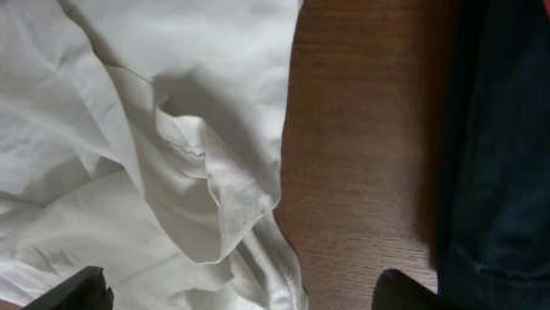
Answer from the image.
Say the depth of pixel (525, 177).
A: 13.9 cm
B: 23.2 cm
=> A: 13.9 cm
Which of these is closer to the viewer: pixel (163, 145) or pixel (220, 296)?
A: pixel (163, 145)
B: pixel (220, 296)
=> A: pixel (163, 145)
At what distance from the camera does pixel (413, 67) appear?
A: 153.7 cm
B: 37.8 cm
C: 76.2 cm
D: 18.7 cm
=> D: 18.7 cm
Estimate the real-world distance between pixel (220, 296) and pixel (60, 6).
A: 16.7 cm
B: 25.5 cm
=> A: 16.7 cm
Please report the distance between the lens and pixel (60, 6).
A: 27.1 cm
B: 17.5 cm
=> B: 17.5 cm
